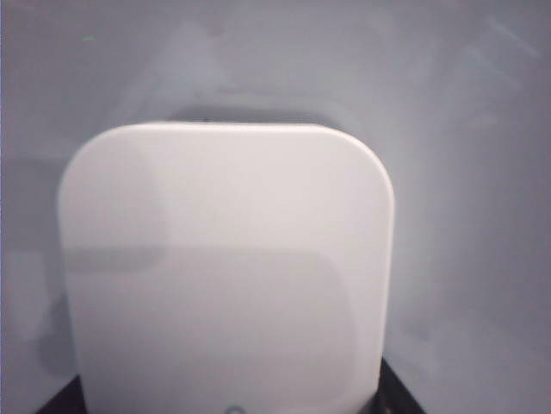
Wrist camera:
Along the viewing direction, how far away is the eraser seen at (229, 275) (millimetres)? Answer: Its depth is about 80 millimeters.
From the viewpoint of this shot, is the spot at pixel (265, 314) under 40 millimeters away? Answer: No
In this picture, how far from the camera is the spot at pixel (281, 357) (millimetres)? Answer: The depth is 83 millimeters.
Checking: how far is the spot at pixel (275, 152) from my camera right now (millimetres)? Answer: About 78 millimeters.
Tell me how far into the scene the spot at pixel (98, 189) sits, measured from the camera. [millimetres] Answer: Around 76 millimeters.
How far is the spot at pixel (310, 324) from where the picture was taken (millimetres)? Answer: Maybe 83 millimeters.
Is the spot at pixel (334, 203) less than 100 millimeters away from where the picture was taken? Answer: Yes
